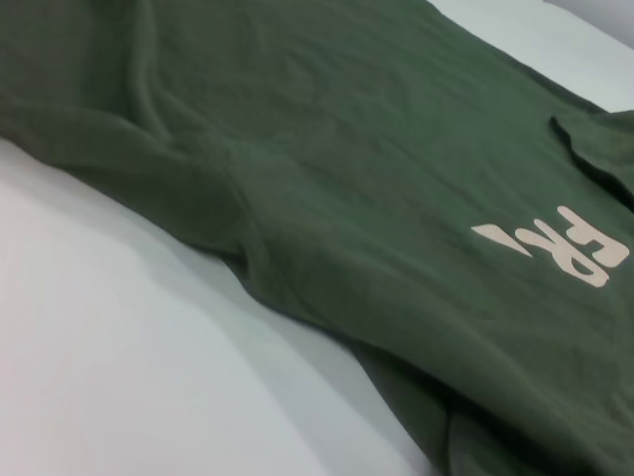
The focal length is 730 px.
more remote of point <125, 403> and point <485, 167>	point <485, 167>
nearer item, point <470, 63> vs point <354, 118>	point <354, 118>
nearer the camera, point <253, 234> or the shirt at <352, 152>	point <253, 234>
farther item, point <6, 346> vs point <508, 190>	point <508, 190>
est. distance point <470, 63> to the shirt at <352, 152>	9.6 inches
